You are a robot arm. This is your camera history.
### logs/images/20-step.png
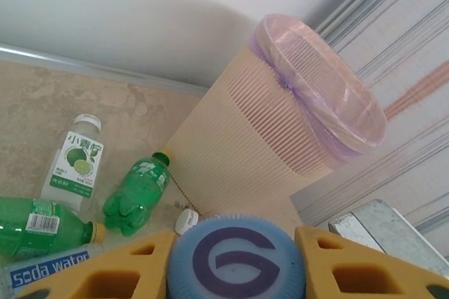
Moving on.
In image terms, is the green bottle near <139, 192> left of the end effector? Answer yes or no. yes
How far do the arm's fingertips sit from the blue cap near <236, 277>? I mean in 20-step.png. 1.6 cm
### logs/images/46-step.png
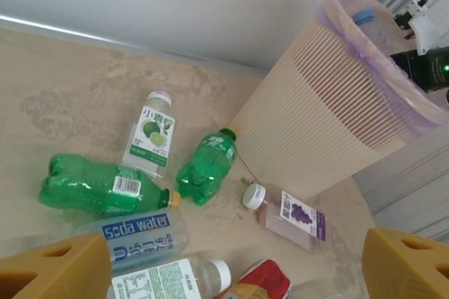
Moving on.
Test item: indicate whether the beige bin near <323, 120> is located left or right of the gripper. right
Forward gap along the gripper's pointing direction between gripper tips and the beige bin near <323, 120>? 39.2 cm
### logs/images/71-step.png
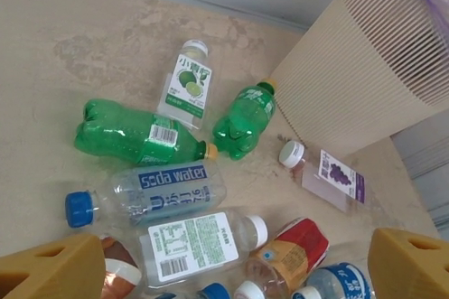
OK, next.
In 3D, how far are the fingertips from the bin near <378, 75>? 43.1 cm
